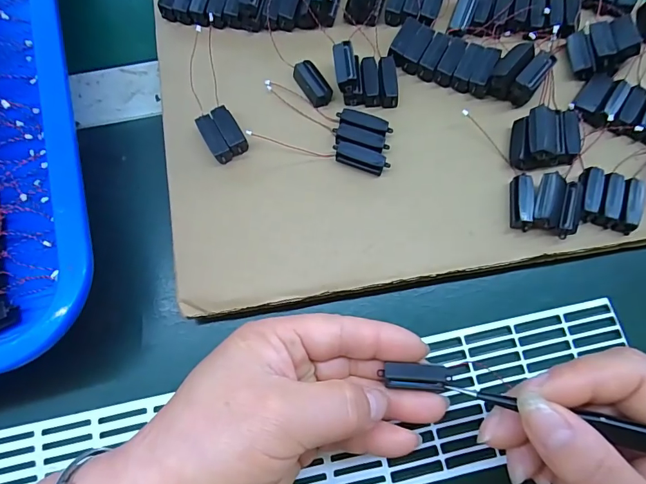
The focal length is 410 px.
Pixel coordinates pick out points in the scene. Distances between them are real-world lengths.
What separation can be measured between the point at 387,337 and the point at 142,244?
147 millimetres

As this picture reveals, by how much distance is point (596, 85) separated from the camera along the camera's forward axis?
0.799 ft

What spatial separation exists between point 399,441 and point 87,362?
16.5cm

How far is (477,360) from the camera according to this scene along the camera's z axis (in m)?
0.22

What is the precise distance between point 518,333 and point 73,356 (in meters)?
0.24

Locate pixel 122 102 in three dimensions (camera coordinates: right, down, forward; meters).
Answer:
(-0.128, -0.089, 0.260)

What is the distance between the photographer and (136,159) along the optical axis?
0.817 feet

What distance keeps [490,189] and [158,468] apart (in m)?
0.21

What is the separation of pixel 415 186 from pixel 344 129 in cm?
5.1

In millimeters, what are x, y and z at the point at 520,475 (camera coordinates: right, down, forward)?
(82, 97, 174)

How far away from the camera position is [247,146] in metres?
0.23

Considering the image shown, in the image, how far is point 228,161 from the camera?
0.23 m

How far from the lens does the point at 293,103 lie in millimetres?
244

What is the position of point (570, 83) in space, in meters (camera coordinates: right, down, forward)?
(0.148, -0.095, 0.252)

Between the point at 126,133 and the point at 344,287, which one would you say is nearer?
the point at 344,287

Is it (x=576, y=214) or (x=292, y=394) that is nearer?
(x=292, y=394)

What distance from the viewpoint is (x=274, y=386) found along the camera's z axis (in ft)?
0.51

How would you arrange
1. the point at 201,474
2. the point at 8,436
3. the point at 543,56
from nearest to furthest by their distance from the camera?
the point at 201,474 < the point at 8,436 < the point at 543,56

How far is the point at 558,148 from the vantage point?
0.23m

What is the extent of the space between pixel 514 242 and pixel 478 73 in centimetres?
9.9

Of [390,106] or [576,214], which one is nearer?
[576,214]

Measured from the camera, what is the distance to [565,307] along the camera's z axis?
0.23m

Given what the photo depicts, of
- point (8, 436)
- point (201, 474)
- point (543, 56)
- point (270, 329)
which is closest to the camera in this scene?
point (201, 474)
